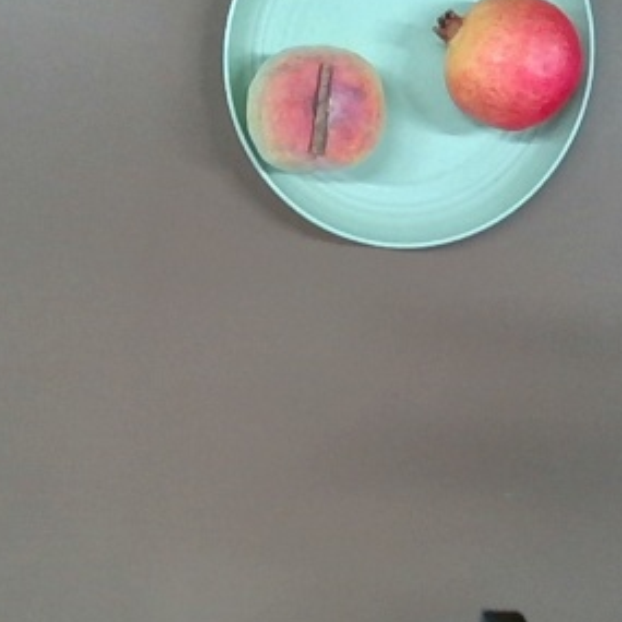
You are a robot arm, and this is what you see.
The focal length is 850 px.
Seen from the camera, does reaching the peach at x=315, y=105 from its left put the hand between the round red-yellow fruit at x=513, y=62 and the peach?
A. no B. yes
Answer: A.
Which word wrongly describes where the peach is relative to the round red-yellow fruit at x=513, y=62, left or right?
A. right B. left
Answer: A.
